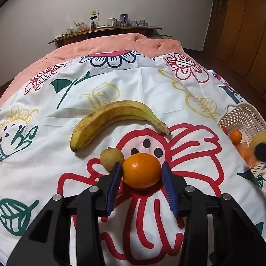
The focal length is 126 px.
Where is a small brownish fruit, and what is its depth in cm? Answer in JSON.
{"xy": [111, 160], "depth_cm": 12.6}
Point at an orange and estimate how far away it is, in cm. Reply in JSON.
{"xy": [141, 171], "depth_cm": 11.2}
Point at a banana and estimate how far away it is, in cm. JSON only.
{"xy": [109, 121], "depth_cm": 16.6}
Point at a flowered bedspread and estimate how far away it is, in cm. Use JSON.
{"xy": [163, 96], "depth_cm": 19.4}
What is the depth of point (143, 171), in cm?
11.2
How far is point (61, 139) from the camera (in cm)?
14.2
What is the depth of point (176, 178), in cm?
9.3
